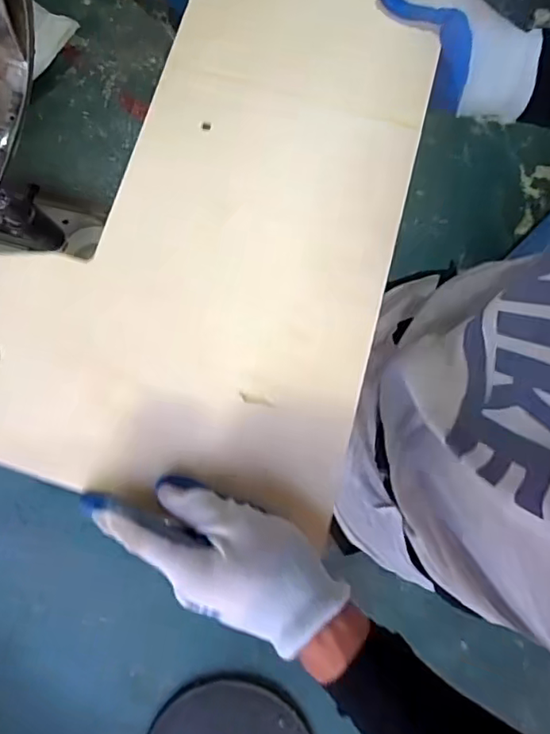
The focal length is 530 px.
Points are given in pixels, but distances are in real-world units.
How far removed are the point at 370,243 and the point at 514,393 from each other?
0.527ft

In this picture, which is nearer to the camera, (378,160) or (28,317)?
(28,317)

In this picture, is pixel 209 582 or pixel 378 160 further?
pixel 378 160

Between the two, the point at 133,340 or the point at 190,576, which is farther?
the point at 133,340

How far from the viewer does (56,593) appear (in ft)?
4.497

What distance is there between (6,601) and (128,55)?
59.13 inches

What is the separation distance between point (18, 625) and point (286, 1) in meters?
1.491

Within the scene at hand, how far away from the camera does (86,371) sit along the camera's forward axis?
15.19 inches

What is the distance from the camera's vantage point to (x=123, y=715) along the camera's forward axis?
4.669 ft

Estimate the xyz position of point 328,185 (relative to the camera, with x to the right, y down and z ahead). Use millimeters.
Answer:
(38, -152, 418)

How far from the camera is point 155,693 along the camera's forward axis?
1.415m

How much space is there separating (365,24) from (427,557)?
455 mm

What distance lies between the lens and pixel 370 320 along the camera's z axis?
16.07 inches

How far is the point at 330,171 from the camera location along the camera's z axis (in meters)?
0.418

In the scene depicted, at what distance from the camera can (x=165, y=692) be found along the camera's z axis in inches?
55.56

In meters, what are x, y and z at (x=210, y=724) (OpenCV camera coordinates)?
(-0.180, 0.804, 1.416)

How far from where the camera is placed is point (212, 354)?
39.7cm

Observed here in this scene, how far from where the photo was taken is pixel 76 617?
137.4 centimetres

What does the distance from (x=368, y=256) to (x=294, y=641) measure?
0.259 metres

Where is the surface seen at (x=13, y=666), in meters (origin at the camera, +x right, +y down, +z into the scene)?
(-0.663, 0.708, 1.376)

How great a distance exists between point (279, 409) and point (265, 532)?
82 mm
